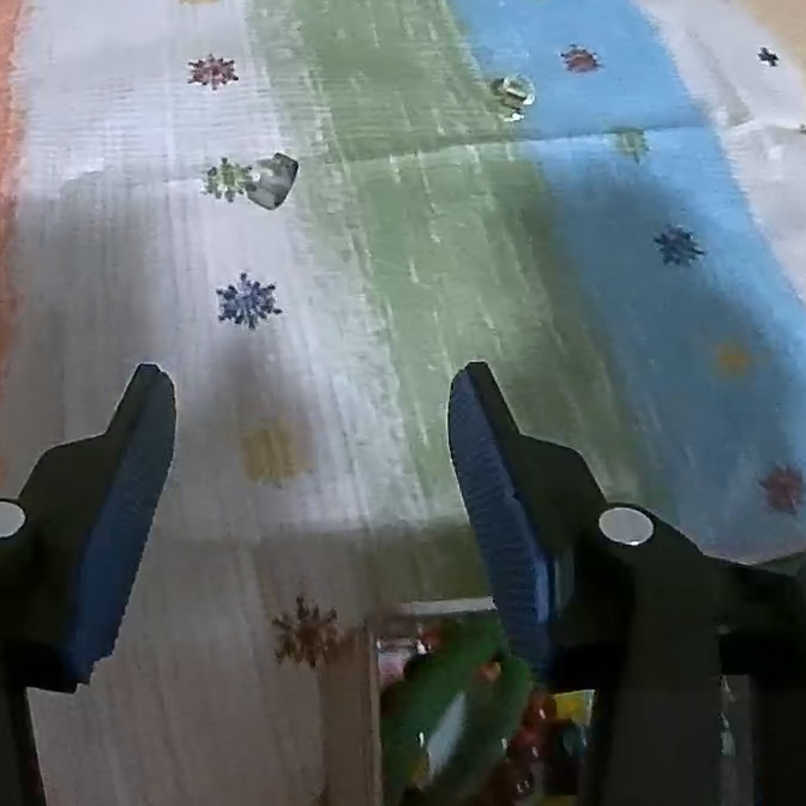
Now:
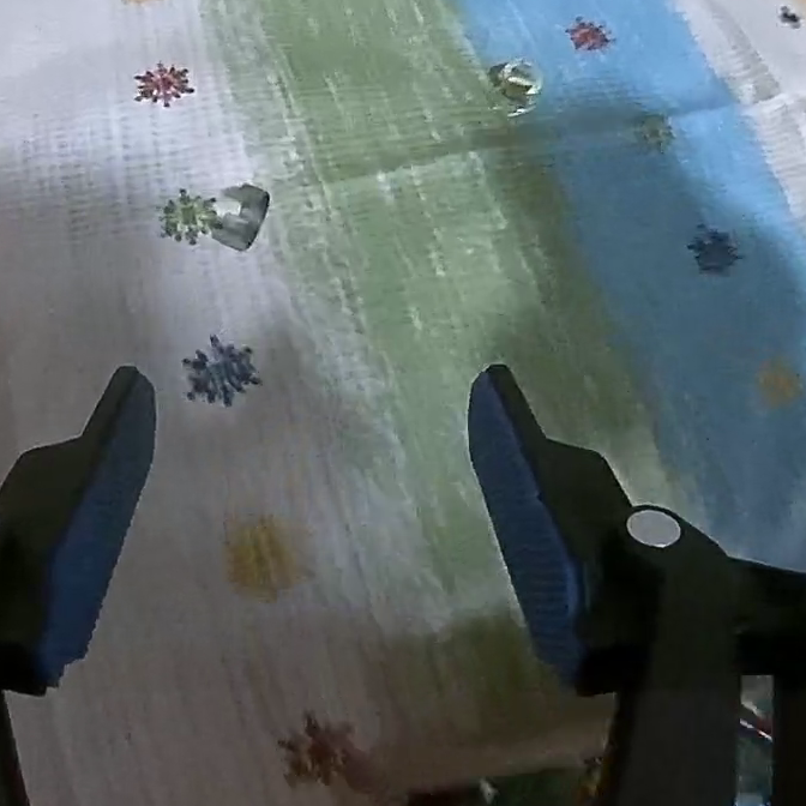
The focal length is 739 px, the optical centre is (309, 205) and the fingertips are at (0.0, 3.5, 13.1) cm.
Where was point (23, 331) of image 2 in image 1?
[80, 263]
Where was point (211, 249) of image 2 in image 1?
[245, 207]
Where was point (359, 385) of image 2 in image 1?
[362, 321]
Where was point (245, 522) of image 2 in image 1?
[258, 426]
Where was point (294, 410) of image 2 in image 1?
[306, 337]
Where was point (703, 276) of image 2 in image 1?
[667, 265]
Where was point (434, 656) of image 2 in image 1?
[413, 554]
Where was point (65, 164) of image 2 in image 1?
[124, 129]
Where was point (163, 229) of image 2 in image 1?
[206, 188]
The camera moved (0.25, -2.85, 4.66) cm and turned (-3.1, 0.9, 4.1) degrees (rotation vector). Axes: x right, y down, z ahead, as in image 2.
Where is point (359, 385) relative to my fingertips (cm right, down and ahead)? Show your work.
In image 1: (362, 321)
Lens distortion: small
Corrected for the turn = (362, 321) rotated by (3.1, -0.9, -4.1) degrees = (357, 277)
Disparity in y = 277 - 385 = -108 px
Pixels from centre = 277 - 205 = 72 px
Depth = (focal length * move down - pixels from centre * move ahead) / disparity = (739 * (-2.85) - 72 * 4.66) / (-108) = (-2106.15 - 335.52) / (-108) = -2441.67 / (-108) = 22.6 cm
Right of the camera ≈ 1.6 cm
Down from the camera ≈ 5.7 cm
From the fingertips = (right, down, depth) - fingertips = (1.6, 5.7, 22.6) - (0.0, 3.5, 13.1) = (1.6, 2.2, 9.5) cm
Between the fingers? no
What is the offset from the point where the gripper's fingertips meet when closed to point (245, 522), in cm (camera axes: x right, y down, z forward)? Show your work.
In image 1: (258, 426)
Lens distortion: too large to triangulate
Depth ≈ 19.5 cm
Right of the camera ≈ -1.8 cm
Down from the camera ≈ 9.0 cm
From the fingertips = (right, down, depth) - fingertips = (-1.8, 9.0, 19.5) - (0.0, 3.5, 13.1) = (-1.8, 5.5, 6.4) cm
Between the fingers? no
